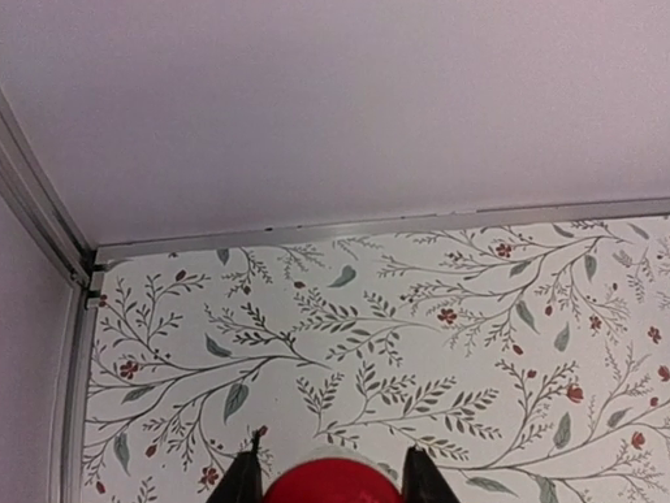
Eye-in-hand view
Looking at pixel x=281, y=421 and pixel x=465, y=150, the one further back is pixel x=465, y=150.
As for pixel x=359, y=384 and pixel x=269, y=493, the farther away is pixel x=359, y=384.
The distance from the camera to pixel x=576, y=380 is 321 millimetres.
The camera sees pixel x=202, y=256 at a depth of 383 millimetres.
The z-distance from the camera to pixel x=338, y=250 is 391 millimetres.
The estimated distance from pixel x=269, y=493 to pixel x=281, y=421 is 235 millimetres.
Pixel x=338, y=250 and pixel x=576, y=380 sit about 235 millimetres from each other.
